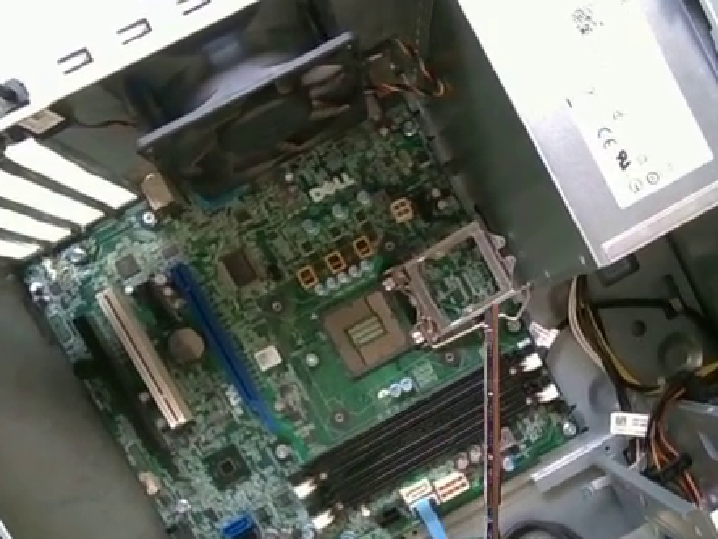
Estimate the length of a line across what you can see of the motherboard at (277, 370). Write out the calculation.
Actual span ≈ 24.6 cm
Edge pixels: (126, 450), (502, 252)
Apparent span = √((502 − 126)² + (450 − 252)²) = 425 px
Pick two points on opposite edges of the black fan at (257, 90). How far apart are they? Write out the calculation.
Actual span ≈ 8.9 cm
Edge pixels: (140, 150), (357, 41)
Apparent span = √((357 − 140)² + (150 − 41)²) = 243 px
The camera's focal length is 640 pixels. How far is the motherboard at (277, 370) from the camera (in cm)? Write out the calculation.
Distance from the camera = focal length × actual span / apparent span = 640 × 24.6 / 425 = 37.0 cm
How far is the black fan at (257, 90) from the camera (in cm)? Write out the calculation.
Distance from the camera = focal length × actual span / apparent span = 640 × 8.9 / 243 = 23.4 cm
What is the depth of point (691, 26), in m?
0.24
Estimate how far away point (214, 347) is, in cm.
36.9
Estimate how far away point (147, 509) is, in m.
0.37
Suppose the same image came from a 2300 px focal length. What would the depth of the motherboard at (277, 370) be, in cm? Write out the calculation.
Distance from the camera = focal length × actual span / apparent span = 2300 × 24.6 / 425 = 133.1 cm
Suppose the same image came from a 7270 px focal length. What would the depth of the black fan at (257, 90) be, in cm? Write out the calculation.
Distance from the camera = focal length × actual span / apparent span = 7270 × 8.9 / 243 = 266.3 cm
